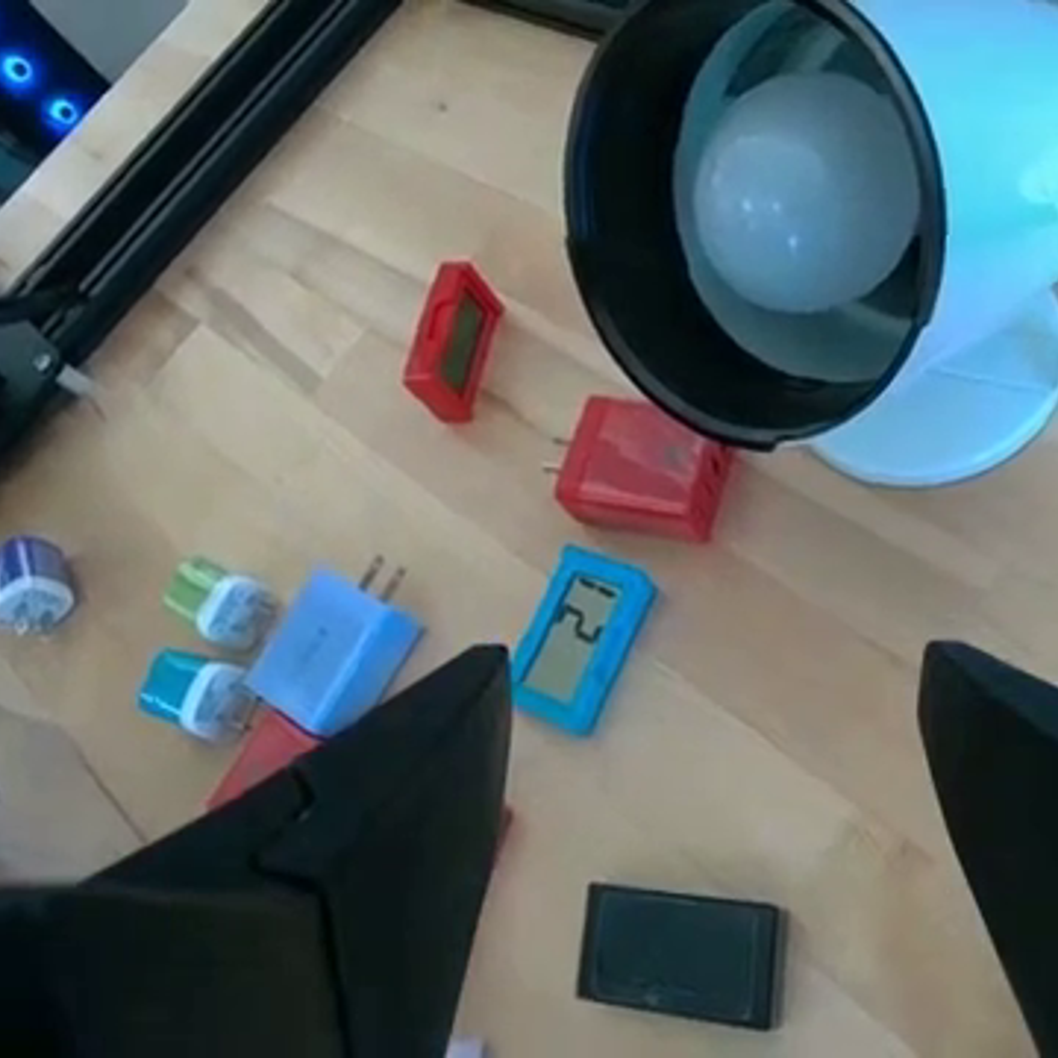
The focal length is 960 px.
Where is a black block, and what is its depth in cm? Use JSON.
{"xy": [677, 956], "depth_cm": 29.1}
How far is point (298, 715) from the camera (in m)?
0.362
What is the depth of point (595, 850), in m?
0.329
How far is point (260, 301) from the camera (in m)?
0.512
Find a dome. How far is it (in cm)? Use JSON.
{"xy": [877, 218], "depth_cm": 23.0}
